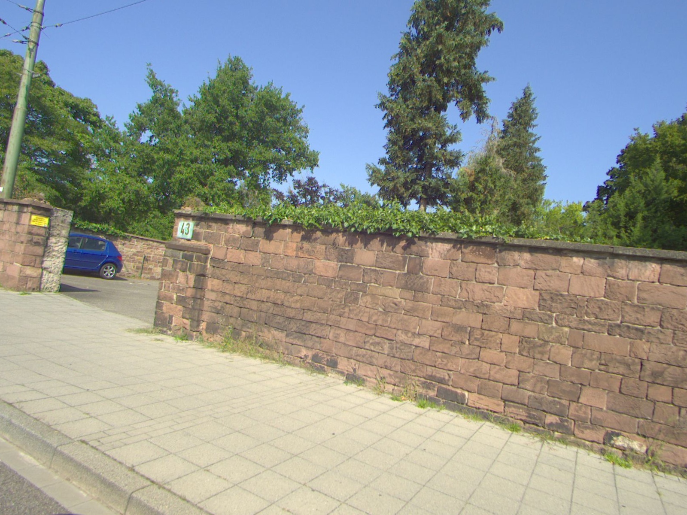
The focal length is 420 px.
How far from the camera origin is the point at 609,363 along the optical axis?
4024mm

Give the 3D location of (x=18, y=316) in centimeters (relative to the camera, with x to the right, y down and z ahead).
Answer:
(-540, 94, 729)

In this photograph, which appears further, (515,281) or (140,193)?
(140,193)

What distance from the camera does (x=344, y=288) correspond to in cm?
570

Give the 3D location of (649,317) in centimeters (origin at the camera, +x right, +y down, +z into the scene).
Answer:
(293, 55, 391)

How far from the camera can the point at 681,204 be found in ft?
88.7

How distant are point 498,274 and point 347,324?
6.72 ft

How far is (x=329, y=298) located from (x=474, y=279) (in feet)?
6.46

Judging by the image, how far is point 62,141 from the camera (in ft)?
96.5

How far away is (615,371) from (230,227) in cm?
553

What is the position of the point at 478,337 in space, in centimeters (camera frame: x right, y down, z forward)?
(153, 87, 470)

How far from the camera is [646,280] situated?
3.94 m

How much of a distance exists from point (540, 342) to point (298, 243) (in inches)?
137

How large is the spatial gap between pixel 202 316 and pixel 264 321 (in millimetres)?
1275

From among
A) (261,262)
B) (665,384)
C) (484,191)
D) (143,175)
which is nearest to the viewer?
(665,384)

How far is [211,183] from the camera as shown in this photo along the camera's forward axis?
1158 inches

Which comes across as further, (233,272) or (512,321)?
(233,272)

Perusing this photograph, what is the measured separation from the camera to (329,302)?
5841 millimetres

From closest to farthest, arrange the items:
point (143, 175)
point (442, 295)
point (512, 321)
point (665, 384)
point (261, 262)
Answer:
point (665, 384)
point (512, 321)
point (442, 295)
point (261, 262)
point (143, 175)

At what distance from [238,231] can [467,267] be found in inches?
144

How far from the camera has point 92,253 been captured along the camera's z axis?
1613cm

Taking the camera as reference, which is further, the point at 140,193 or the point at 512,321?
the point at 140,193

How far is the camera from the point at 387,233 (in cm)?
543
